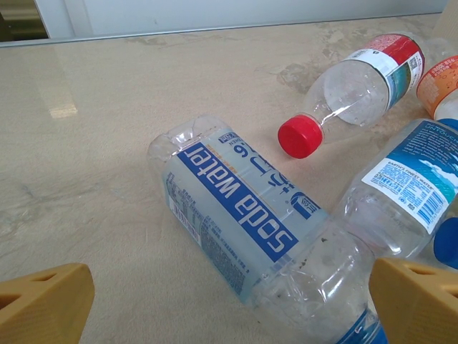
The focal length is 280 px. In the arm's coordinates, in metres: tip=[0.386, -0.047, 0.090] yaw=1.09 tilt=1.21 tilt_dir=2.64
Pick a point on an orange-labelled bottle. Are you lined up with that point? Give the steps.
Orange-labelled bottle: at (444, 79)
Where the gripper would land if lowered straight down: (219, 330)
Error right in the picture ≈ 0.203 m
Error up in the picture ≈ 0.201 m
Picture right, in the arm's axes = (cos(yaw), sin(yaw)) = (cos(1.09), sin(1.09)) = (0.462, 0.887)
Picture up, in the arm's axes = (-sin(yaw), cos(yaw)) = (-0.887, 0.462)
Move = error right × picture right + error up × picture up = 0.203 × (0.462, 0.887) + 0.201 × (-0.887, 0.462) = (-0.085, 0.273) m
New position = tip + move = (0.386, -0.047) + (-0.085, 0.273) = (0.301, 0.226) m
Distance to move = √((-0.085)² + 0.273²) = 0.286 m
Lined up (within 0.02 m)? 0.286 ≥ 0.02, so no
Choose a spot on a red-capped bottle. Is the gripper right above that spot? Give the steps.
Red-capped bottle: at (361, 82)
Where the gripper would land if lowered straight down: (219, 330)
Error right in the picture ≈ 0.110 m
Error up in the picture ≈ 0.168 m
Picture right, in the arm's axes = (cos(yaw), sin(yaw)) = (cos(1.09), sin(1.09)) = (0.462, 0.887)
Picture up, in the arm's axes = (-sin(yaw), cos(yaw)) = (-0.887, 0.462)
Move = error right × picture right + error up × picture up = 0.110 × (0.462, 0.887) + 0.168 × (-0.887, 0.462) = (-0.098, 0.175) m
New position = tip + move = (0.386, -0.047) + (-0.098, 0.175) = (0.288, 0.128) m
Distance to move = √((-0.098)² + 0.175²) = 0.201 m
Lined up (within 0.02 m)? 0.201 ≥ 0.02, so no
